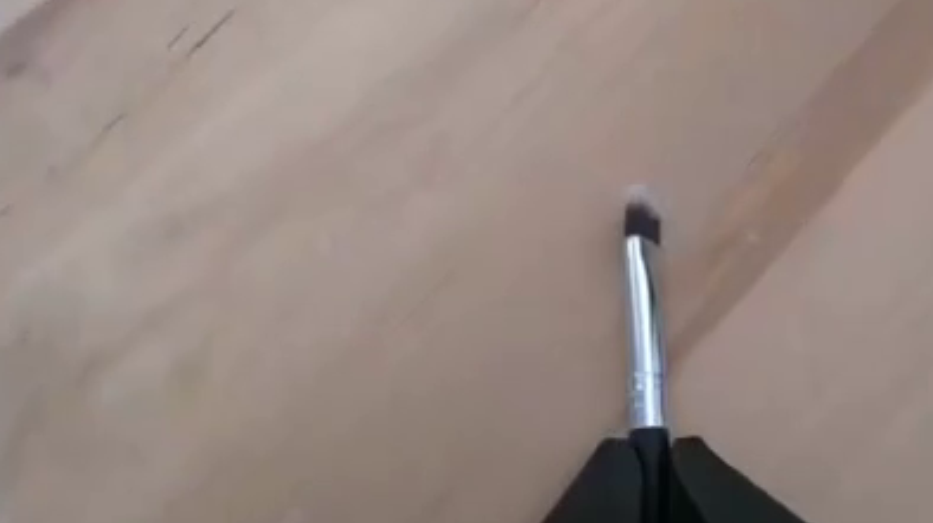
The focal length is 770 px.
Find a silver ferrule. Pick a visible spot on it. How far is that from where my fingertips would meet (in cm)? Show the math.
Where the fingertips would meet: pixel (655, 484), depth ≈ 11.0 cm
Silver ferrule: pixel (645, 401), depth ≈ 9.4 cm
Ahead = object depth − fingertip depth = 9.4 − 11.0 = -1.6 cm
Right of the fingertips ≈ -0.3 cm
Down from the fingertips ≈ -1.3 cm
Total distance = √(ahead² + right² + down²) = √((-1.6)² + (-0.3)² + (-1.3)²) = 2.1 cm
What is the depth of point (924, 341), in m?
0.093
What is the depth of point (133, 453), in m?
0.098
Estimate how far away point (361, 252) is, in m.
0.103
